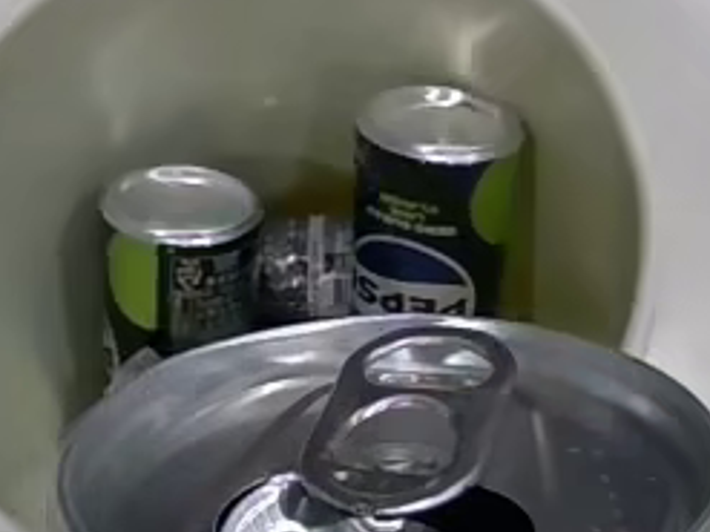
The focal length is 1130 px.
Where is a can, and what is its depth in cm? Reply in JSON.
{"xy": [432, 191], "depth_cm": 34.5}
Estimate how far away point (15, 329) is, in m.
0.35
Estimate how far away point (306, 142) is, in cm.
40.8
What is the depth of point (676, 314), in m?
0.52
